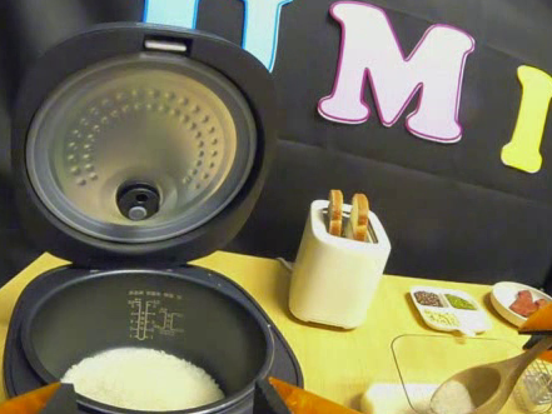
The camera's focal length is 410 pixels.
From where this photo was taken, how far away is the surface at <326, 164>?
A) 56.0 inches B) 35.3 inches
B)
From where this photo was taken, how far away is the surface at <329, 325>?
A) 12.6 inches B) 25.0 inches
B)
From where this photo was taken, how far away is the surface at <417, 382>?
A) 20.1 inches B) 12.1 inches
A)
